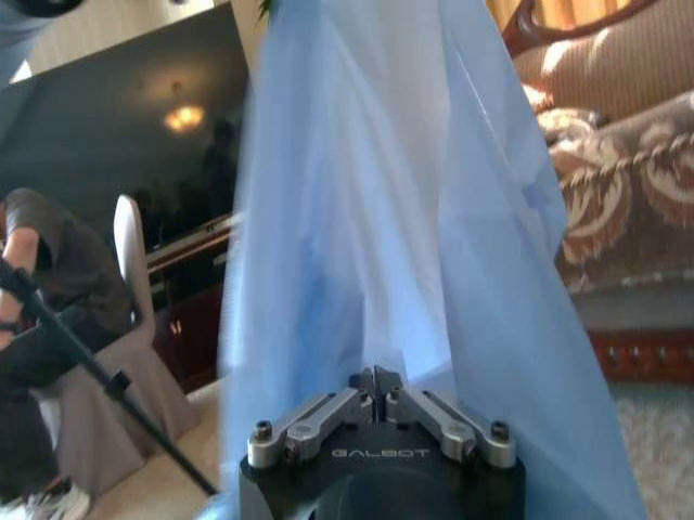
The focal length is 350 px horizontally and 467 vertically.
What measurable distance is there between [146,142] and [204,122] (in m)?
0.37

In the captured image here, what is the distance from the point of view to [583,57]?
1340mm

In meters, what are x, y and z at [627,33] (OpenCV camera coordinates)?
(0.988, -0.627, 1.254)

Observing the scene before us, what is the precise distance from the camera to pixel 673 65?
1136 mm

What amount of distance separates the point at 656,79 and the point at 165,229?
257.9 cm

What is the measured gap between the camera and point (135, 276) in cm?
147.2

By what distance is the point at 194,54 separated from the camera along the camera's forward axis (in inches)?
94.87

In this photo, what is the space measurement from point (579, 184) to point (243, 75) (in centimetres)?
238.4

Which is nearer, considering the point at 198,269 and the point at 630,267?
the point at 630,267

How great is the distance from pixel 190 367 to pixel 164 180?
3.119 feet

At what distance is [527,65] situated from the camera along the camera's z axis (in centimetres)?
148.3

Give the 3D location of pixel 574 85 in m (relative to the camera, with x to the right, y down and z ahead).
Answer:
(0.853, -0.521, 1.339)

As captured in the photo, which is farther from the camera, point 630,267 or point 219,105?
point 219,105

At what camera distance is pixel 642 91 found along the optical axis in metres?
1.19

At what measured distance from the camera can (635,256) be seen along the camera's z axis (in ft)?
2.02

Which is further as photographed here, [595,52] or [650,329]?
[595,52]

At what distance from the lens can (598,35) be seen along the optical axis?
132.5cm
